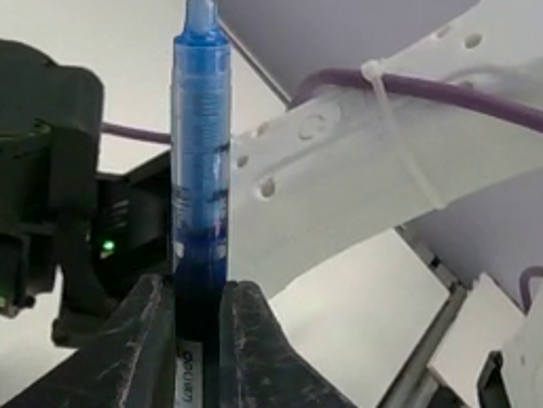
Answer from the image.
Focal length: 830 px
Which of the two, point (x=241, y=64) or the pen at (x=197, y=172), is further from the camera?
point (x=241, y=64)
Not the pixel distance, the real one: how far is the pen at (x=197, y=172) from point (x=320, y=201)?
20.3cm
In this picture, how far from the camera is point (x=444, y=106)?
31.0cm
